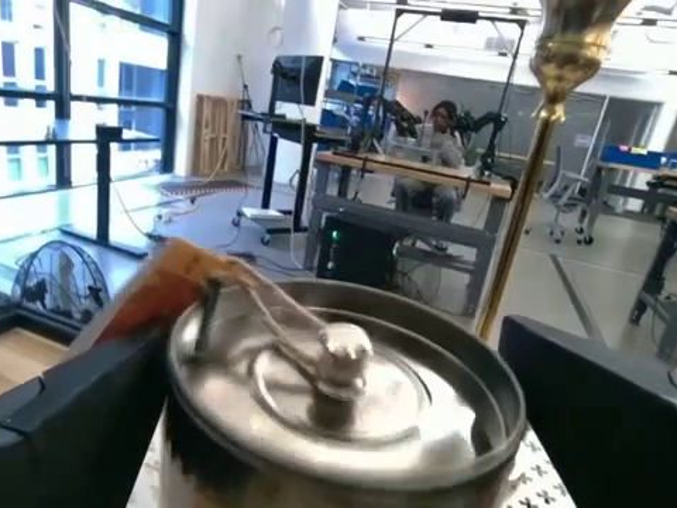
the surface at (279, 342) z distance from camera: 0.3 feet
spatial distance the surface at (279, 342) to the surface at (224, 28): 19.0 feet
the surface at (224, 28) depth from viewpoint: 16.8 feet
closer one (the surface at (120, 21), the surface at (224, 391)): the surface at (224, 391)
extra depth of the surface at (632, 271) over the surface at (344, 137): 3.1 feet
